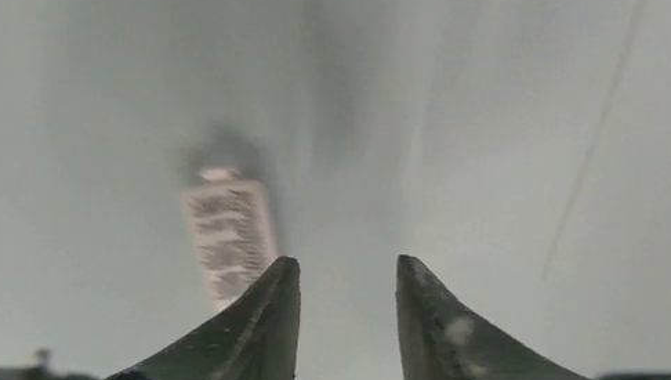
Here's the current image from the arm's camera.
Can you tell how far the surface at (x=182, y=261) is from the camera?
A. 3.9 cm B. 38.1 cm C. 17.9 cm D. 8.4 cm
C. 17.9 cm
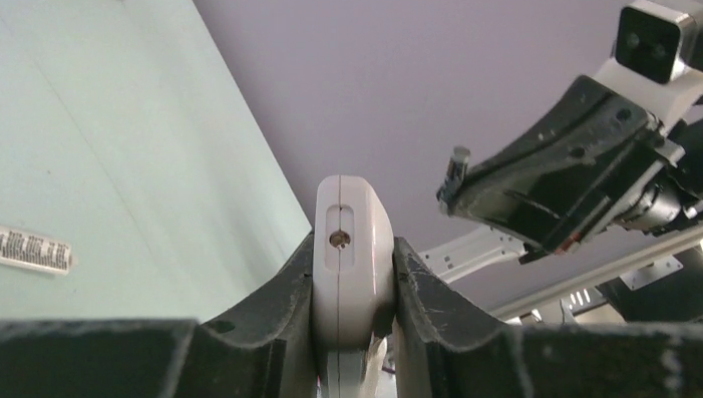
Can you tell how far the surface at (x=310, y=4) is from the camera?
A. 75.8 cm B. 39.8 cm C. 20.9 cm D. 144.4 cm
A. 75.8 cm
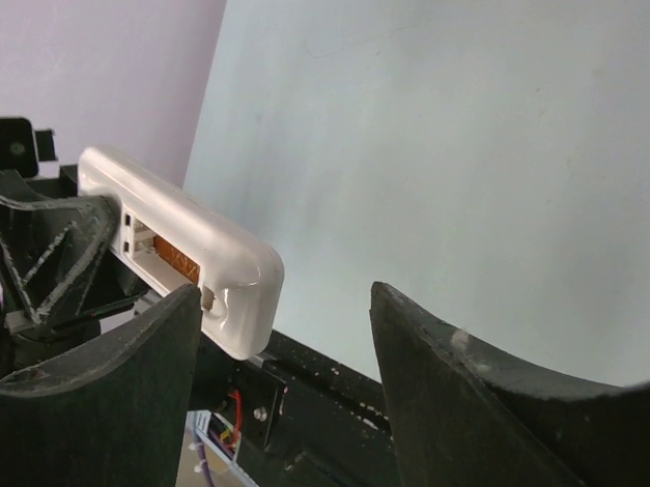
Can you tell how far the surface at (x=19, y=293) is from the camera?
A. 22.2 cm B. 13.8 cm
A. 22.2 cm
